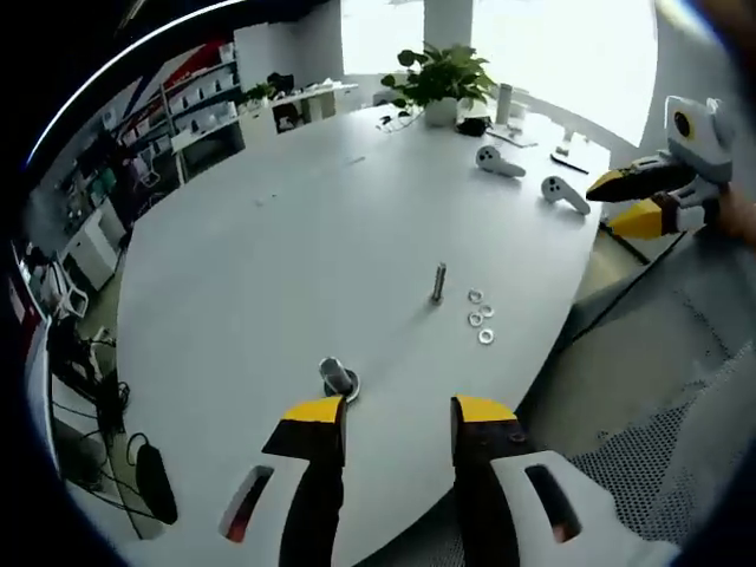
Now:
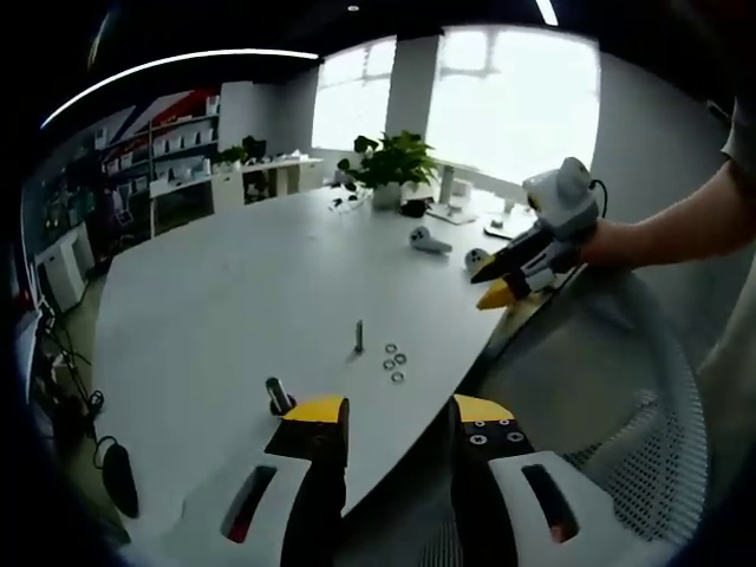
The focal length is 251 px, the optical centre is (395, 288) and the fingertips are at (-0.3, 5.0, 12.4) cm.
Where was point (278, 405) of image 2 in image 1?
[332, 387]
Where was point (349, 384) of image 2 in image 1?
[425, 348]
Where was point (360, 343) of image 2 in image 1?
[439, 290]
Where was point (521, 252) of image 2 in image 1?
[649, 180]
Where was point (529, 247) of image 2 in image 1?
[661, 177]
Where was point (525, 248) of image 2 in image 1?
[654, 177]
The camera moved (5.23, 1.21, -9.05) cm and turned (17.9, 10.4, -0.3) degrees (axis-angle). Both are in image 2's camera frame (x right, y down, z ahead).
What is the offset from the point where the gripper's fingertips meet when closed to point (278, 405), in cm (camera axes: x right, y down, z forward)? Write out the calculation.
In image 1: (332, 387)
Lens distortion: too large to triangulate
Depth by eye: about 25.3 cm
Right of the camera: about -14.1 cm
Down from the camera: about 14.1 cm
Offset = (right, down, depth) - fingertips = (-14.1, 14.1, 25.3) - (-0.3, 5.0, 12.4) = (-13.8, 9.1, 12.9) cm
Between the fingers? no
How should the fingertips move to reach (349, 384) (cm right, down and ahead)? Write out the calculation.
In image 1: (425, 348)
Lens distortion: too large to triangulate
Depth by eye: about 33.1 cm
Right of the camera: about -6.6 cm
Down from the camera: about 13.6 cm
Offset = (right, down, depth) - fingertips = (-6.6, 13.6, 33.1) - (-0.3, 5.0, 12.4) = (-6.3, 8.6, 20.7) cm
Between the fingers? no
